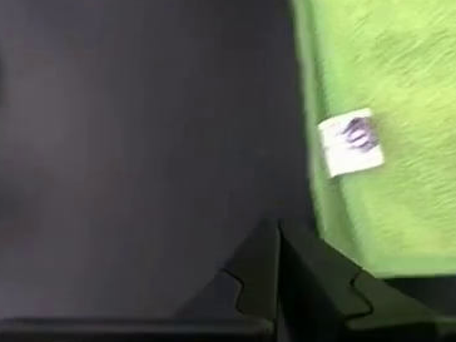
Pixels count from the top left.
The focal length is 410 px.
Query: Before I do anything, I need to know how wide the small white tag at [350, 142] is.
Result: That'd be about 2.2 cm.
Query: distance camera the small white tag at [350, 142]
Result: I'd say 15.7 cm.
